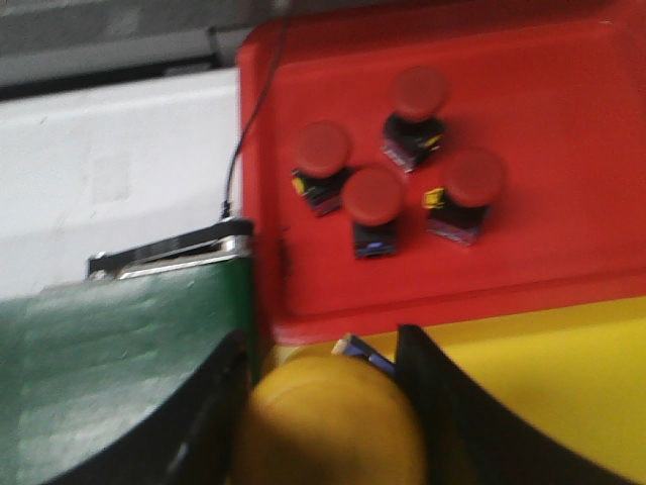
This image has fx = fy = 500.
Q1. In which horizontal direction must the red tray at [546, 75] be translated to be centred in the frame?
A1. left

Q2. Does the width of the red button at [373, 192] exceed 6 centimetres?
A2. no

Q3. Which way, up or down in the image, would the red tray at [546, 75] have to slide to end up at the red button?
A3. down

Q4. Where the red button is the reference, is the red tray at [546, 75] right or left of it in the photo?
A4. right

